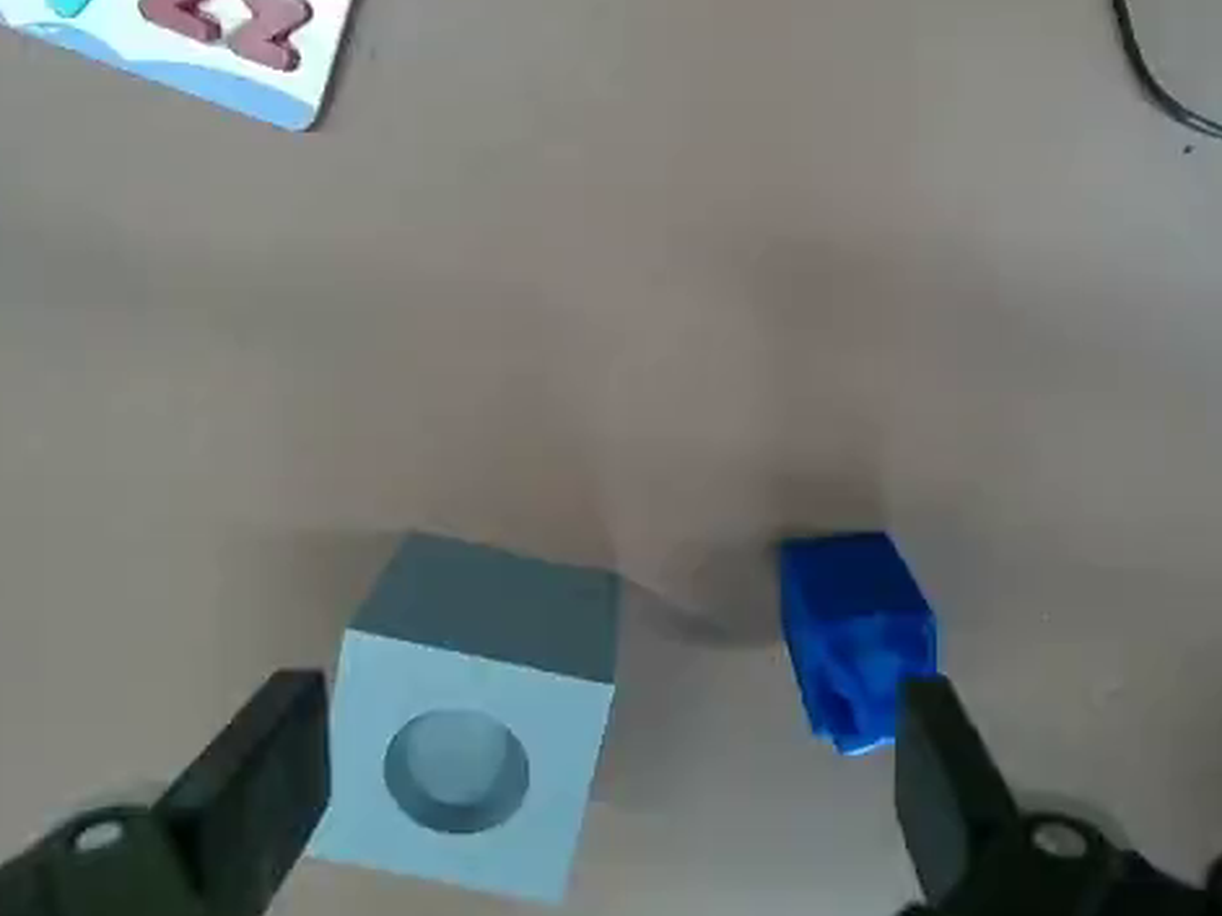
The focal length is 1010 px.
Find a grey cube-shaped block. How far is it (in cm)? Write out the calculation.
Pixel: (473, 688)
Opposite edges: (436, 877), (500, 551)
Size in the image = sqrt((500 - 436)**2 + (877 - 551)**2) = 332 px
Actual size ~ 11.6 cm
Depth = focal length * actual size / size in the image = 1010 * 11.6 / 332 = 35.3 cm
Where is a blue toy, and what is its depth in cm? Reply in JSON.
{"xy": [860, 624], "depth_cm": 34.5}
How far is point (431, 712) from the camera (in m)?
0.344
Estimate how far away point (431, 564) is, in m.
0.379
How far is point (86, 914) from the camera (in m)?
0.085
